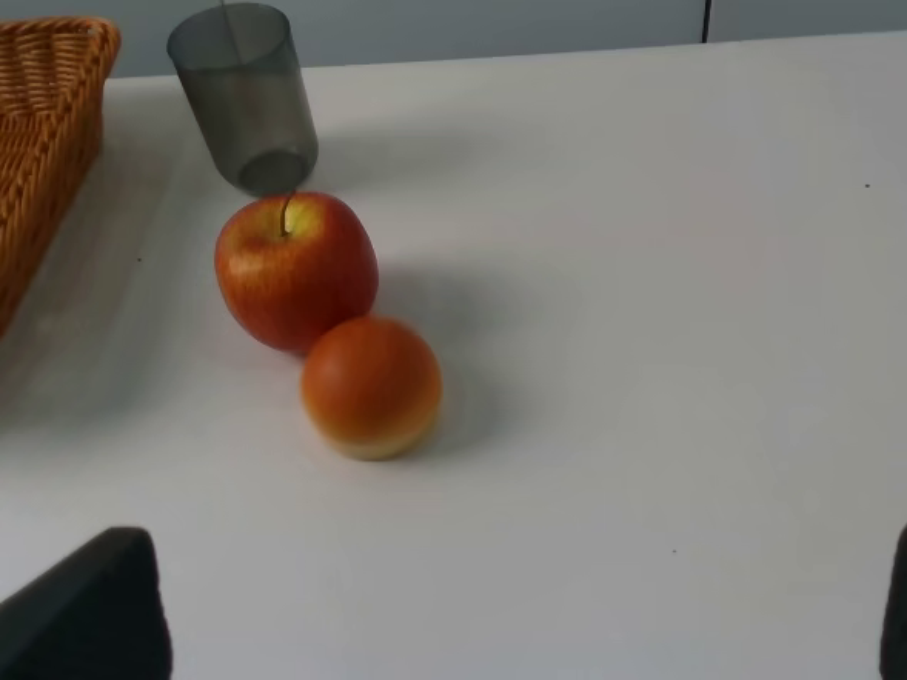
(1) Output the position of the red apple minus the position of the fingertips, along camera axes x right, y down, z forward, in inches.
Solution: (-3.7, -2.1, 12.4)
